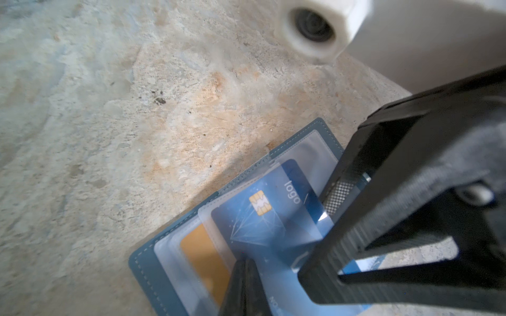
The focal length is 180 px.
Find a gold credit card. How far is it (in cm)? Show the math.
Position in the image: (197, 247)
Edges: (196, 272), (221, 258)
Span in pixels = √((221 - 196)² + (272 - 258)²) = 29 px
True span ≈ 1.5 cm
Distance = focal length · true span / span in pixels = 180 · 1.5 / 29 = 9.3 cm
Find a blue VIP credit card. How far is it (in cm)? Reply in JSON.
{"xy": [273, 222], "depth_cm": 9.8}
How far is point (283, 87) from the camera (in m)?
0.155
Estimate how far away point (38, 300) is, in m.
0.081
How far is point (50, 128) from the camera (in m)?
0.098
